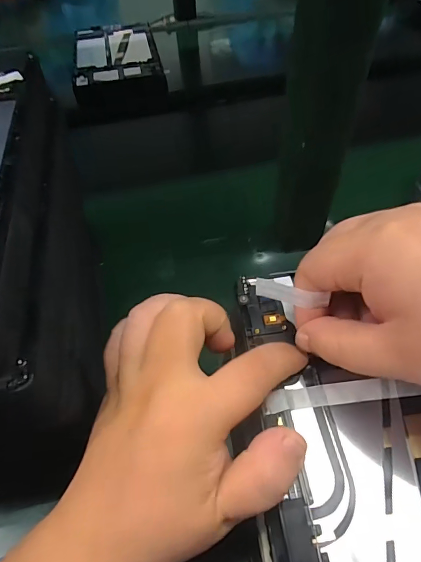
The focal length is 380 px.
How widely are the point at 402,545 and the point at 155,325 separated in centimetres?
12.9

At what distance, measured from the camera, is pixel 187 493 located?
0.476ft

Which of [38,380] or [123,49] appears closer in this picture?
[38,380]

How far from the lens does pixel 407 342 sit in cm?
13.0

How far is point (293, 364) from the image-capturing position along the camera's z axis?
0.174 m

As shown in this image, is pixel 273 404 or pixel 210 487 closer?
pixel 210 487

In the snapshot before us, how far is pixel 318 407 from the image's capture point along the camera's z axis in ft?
0.572

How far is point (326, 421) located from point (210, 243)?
0.259 metres

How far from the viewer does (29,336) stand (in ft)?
0.528

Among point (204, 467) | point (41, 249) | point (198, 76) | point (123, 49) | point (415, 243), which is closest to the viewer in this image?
point (415, 243)

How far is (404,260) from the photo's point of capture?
0.417ft

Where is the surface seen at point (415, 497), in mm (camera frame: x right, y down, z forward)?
(83, 87, 152)

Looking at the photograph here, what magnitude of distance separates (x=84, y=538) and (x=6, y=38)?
3.876 ft

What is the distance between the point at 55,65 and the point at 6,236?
113.5 centimetres

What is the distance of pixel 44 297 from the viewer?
7.24 inches

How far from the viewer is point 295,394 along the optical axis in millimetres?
178

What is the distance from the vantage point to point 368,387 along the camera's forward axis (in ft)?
0.589

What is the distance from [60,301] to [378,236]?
0.159 meters

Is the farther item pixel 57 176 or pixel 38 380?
pixel 57 176

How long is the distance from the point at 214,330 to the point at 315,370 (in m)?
0.054

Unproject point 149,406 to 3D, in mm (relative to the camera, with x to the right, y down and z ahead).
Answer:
(-26, 53, 160)

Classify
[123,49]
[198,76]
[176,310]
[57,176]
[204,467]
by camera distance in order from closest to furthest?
1. [204,467]
2. [176,310]
3. [57,176]
4. [123,49]
5. [198,76]

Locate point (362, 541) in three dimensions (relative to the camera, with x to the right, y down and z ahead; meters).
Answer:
(0.058, 0.099, 0.144)
